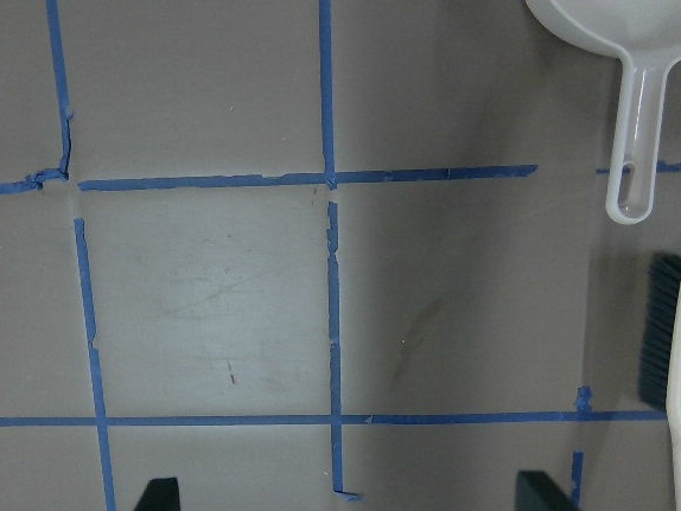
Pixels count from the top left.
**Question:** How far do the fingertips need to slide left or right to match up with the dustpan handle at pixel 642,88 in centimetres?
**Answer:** right by 24.3 cm

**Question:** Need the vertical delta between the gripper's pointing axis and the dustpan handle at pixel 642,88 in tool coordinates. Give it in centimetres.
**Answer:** up by 17.8 cm

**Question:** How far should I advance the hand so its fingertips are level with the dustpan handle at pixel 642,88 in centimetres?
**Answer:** 28.1 cm

